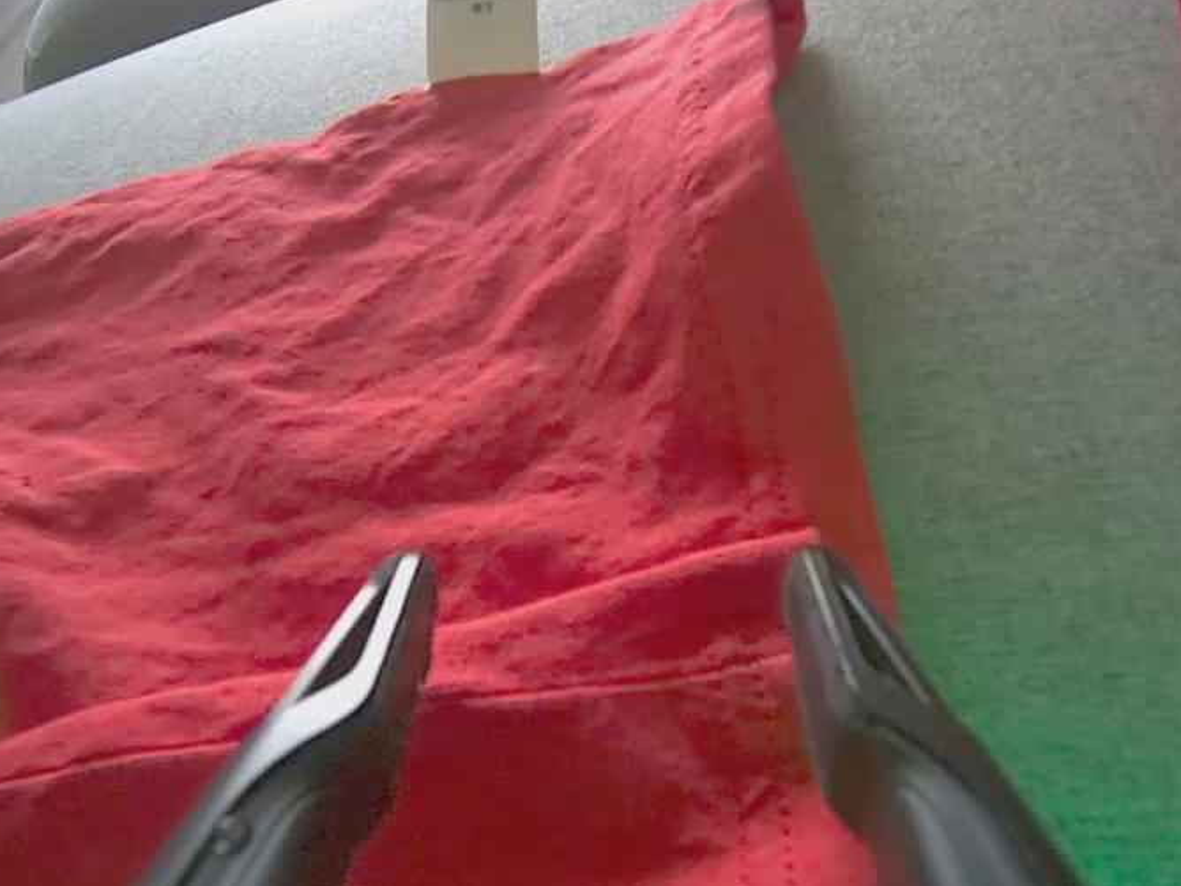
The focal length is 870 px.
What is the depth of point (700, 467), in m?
0.121
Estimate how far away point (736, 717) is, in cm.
9.7
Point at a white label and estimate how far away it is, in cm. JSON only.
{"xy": [485, 13], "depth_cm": 20.1}
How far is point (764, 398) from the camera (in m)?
0.122
